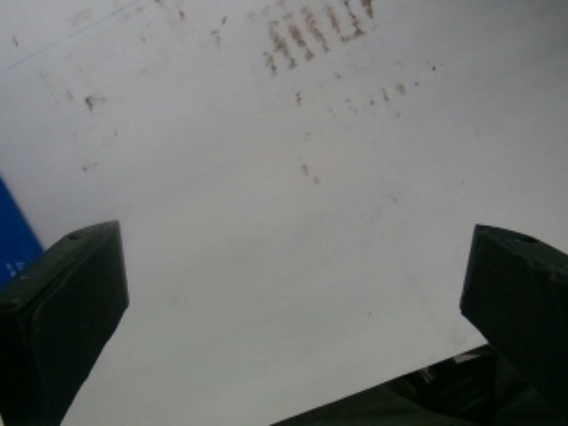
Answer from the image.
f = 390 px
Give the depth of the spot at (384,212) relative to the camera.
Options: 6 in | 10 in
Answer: 10 in
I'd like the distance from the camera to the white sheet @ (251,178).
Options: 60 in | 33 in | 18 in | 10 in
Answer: 10 in
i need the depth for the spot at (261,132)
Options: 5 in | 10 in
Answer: 10 in
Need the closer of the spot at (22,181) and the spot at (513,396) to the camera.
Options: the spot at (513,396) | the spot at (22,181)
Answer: the spot at (22,181)
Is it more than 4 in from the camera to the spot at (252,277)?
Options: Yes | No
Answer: Yes
